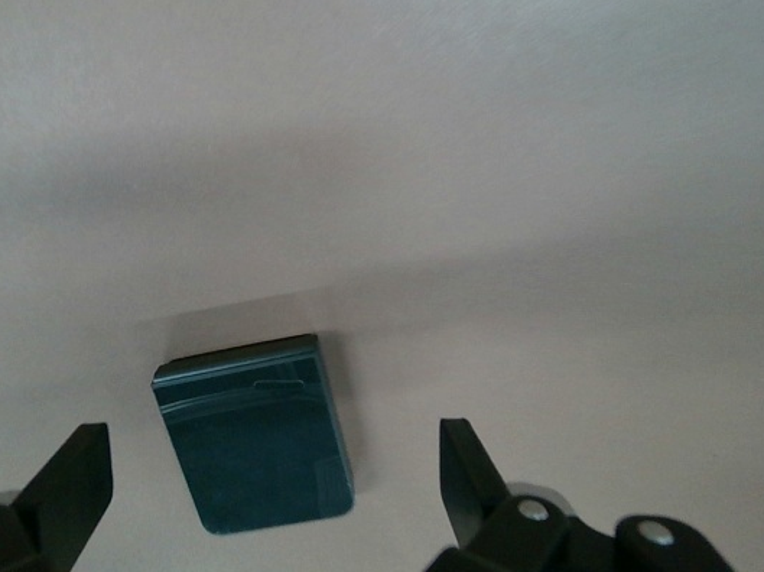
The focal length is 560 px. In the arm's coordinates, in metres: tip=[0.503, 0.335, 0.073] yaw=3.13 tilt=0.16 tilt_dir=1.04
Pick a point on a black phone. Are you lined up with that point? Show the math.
Black phone: at (256, 436)
Where the gripper would land: (296, 333)
Gap right in the picture ≈ -0.018 m
Gap up in the picture ≈ -0.042 m
Picture right, in the arm's axes = (cos(yaw), sin(yaw)) = (cos(3.13), sin(3.13)) = (-1.000, 0.012)
Picture up, in the arm's axes = (-sin(yaw), cos(yaw)) = (-0.012, -1.000)
Move = gap right * picture right + gap up * picture up = -0.018 * (-1.000, 0.012) + (-0.042) * (-0.012, -1.000) = (0.019, 0.042) m
Goal = tip + move = (0.503, 0.335) + (0.019, 0.042) = (0.522, 0.377) m
Length of the move = sqrt(0.019^2 + 0.042^2) = 0.046 m
Lined up (within 0.02 m)? 0.046 >= 0.02, so no
